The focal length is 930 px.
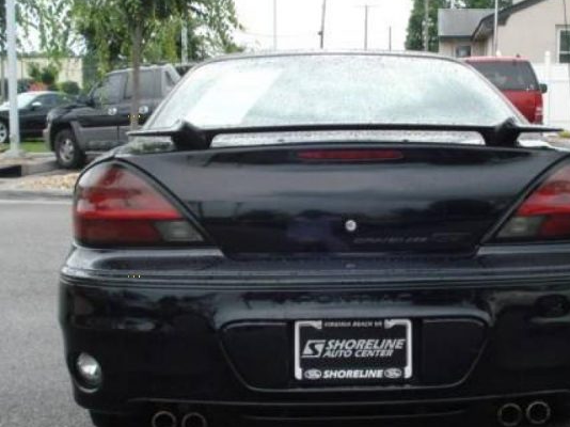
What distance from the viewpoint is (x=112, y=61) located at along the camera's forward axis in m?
15.5

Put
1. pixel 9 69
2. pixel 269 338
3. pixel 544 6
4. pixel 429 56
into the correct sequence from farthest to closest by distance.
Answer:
pixel 544 6 > pixel 9 69 > pixel 429 56 > pixel 269 338

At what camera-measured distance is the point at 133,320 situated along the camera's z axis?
9.34 feet

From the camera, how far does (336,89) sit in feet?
12.3

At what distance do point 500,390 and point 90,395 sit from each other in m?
1.28

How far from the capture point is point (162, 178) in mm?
2985

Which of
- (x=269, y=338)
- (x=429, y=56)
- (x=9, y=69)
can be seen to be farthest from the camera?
(x=9, y=69)

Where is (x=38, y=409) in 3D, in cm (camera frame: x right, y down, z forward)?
(-104, 83, 400)

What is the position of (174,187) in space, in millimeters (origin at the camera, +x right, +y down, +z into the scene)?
(-348, -82, 2965)

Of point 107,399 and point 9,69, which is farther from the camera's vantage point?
point 9,69

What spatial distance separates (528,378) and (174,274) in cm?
113

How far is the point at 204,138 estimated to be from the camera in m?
3.01

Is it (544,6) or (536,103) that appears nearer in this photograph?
(536,103)

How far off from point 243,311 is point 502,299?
0.78 m

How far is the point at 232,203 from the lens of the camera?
114 inches

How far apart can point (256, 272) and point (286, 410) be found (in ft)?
1.40

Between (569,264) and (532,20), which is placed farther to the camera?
(532,20)

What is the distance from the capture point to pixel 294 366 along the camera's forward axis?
2769mm

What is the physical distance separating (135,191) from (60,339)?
2.33 m

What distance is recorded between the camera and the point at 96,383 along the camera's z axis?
2957mm

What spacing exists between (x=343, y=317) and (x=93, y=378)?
832 millimetres

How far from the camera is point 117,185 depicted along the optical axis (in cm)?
304

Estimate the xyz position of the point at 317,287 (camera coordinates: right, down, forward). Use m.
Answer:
(0.10, 0.22, 2.77)
